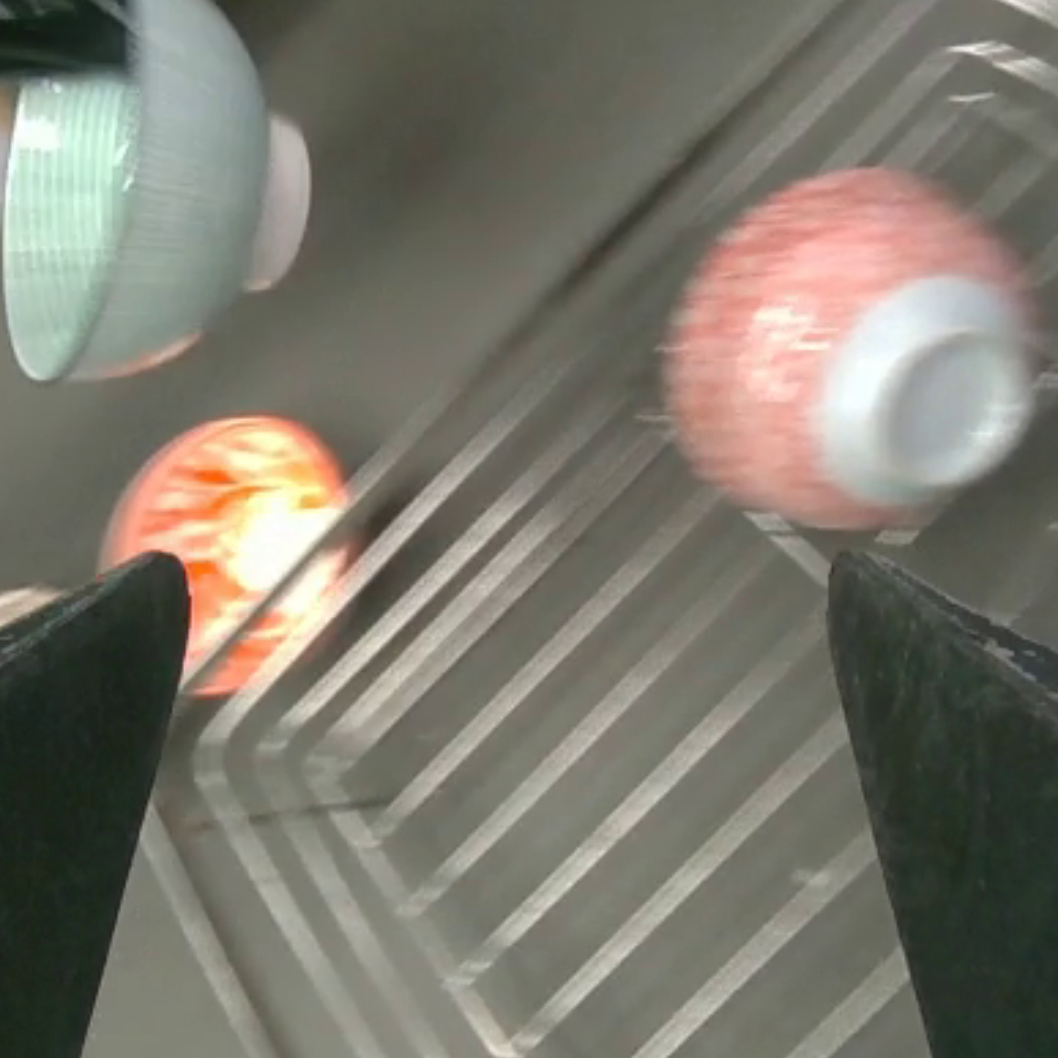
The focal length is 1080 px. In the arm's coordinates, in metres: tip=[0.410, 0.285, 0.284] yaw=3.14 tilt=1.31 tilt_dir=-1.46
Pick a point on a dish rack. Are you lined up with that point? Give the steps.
Dish rack: at (529, 824)
Going straight down, the gripper lands at: (804, 771)
Gap right in the picture ≈ -0.105 m
Gap up in the picture ≈ -0.014 m
Picture right, in the arm's axes = (cos(yaw), sin(yaw)) = (cos(3.14), sin(3.14)) = (-1.000, 0.002)
Picture up, in the arm's axes = (-sin(yaw), cos(yaw)) = (-0.002, -1.000)
Move = gap right × picture right + gap up × picture up = -0.105 × (-1.000, 0.002) + (-0.014) × (-0.002, -1.000) = (0.105, 0.014) m
Target = tip + move = (0.410, 0.285) + (0.105, 0.014) = (0.515, 0.299) m
Distance to move = √(0.105² + 0.014²) = 0.106 m
Lined up (within 0.02 m)? 0.106 ≥ 0.02, so no
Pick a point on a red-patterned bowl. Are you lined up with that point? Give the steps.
Red-patterned bowl: at (851, 326)
Going straight down, the gripper lands at: (804, 771)
Gap right in the picture ≈ 0.043 m
Gap up in the picture ≈ 0.102 m
Picture right, in the arm's axes = (cos(yaw), sin(yaw)) = (cos(3.14), sin(3.14)) = (-1.000, 0.002)
Picture up, in the arm's axes = (-sin(yaw), cos(yaw)) = (-0.002, -1.000)
Move = gap right × picture right + gap up × picture up = 0.043 × (-1.000, 0.002) + 0.102 × (-0.002, -1.000) = (-0.043, -0.102) m
Target = tip + move = (0.410, 0.285) + (-0.043, -0.102) = (0.367, 0.183) m
Distance to move = √((-0.043)² + (-0.102)²) = 0.111 m
Lined up (within 0.02 m)? 0.111 ≥ 0.02, so no
